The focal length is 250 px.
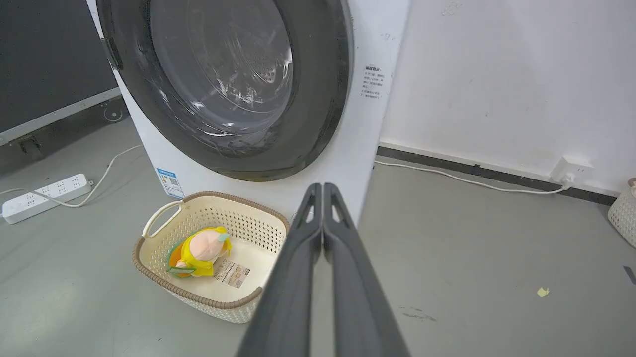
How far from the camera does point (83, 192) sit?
818 millimetres

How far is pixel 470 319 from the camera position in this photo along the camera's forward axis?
0.554 m

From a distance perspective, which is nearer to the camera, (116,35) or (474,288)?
(116,35)

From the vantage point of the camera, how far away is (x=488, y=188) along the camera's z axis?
3.010ft

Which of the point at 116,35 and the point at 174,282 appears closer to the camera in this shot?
the point at 116,35

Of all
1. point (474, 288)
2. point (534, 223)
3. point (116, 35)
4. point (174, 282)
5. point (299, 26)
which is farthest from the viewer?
point (534, 223)

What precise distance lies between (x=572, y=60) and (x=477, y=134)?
319 millimetres

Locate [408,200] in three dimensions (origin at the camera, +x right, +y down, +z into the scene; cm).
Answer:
(32.2, 9.0, 86.0)

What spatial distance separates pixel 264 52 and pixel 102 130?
3.926ft

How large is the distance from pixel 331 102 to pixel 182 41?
1.102 ft

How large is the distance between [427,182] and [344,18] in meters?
0.780

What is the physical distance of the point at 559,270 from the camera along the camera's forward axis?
2.129ft

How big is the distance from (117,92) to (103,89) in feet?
0.219

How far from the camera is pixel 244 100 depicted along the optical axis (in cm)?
51.0

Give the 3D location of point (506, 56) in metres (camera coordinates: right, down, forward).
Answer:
(0.571, -0.357, 0.715)

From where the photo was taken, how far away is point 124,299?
1.819 feet

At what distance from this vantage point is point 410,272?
64.6cm

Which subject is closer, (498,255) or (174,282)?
(174,282)

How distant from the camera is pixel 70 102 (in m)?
0.998

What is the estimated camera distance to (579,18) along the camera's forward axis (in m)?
0.604

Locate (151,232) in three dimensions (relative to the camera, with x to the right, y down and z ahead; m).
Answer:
(-0.495, 0.173, 0.725)

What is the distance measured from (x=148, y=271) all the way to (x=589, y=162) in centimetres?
132.4

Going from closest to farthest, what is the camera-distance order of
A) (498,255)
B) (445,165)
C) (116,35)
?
(116,35), (498,255), (445,165)
